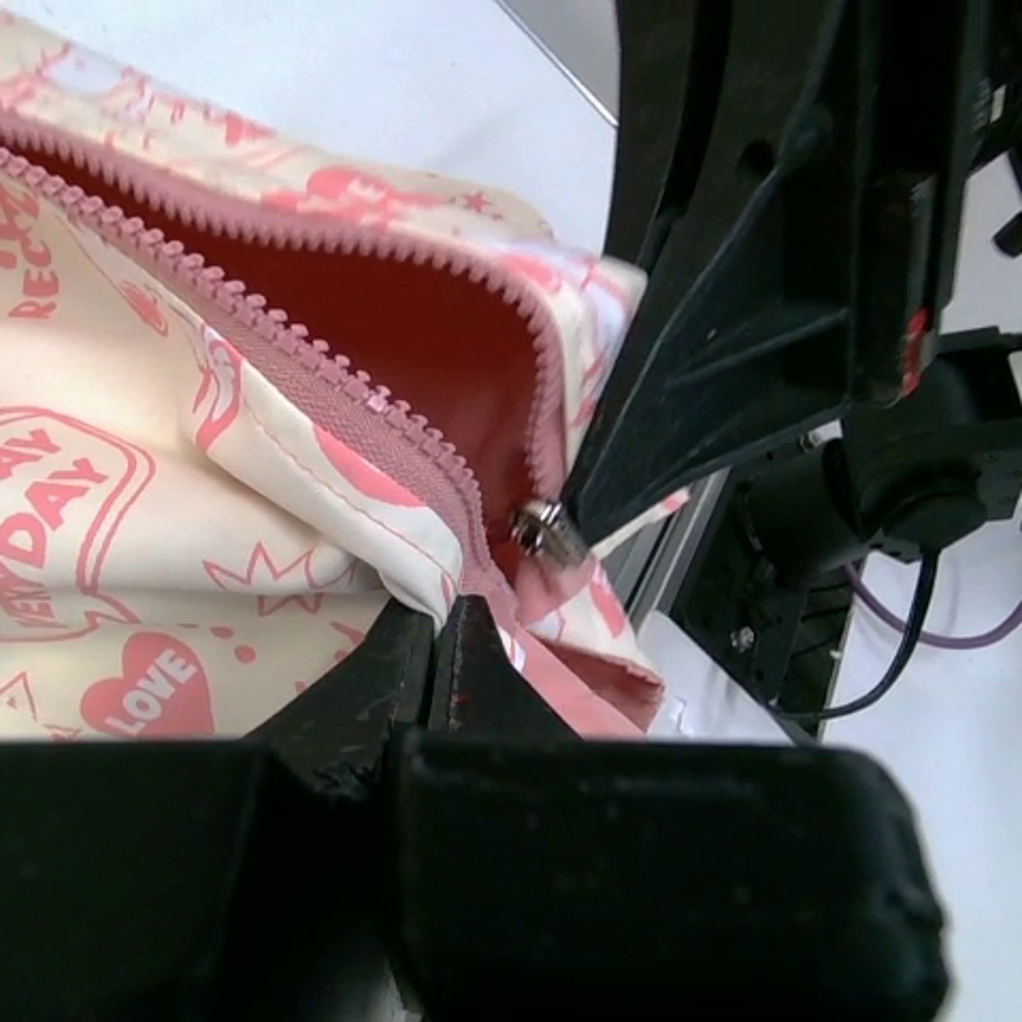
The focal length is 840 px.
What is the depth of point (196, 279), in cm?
14.5
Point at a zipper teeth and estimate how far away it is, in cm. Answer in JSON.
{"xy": [345, 239], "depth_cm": 15.9}
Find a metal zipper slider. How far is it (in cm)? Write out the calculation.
Position in the image: (546, 533)
Endpoints: (528, 504), (565, 566)
Apparent span = sqrt((565 - 528)^2 + (566 - 504)^2) = 72 px
Actual span ≈ 1.5 cm
Depth = focal length * actual span / apparent span = 840 * 1.5 / 72 = 17.5 cm
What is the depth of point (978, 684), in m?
0.552
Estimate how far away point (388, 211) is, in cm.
16.4
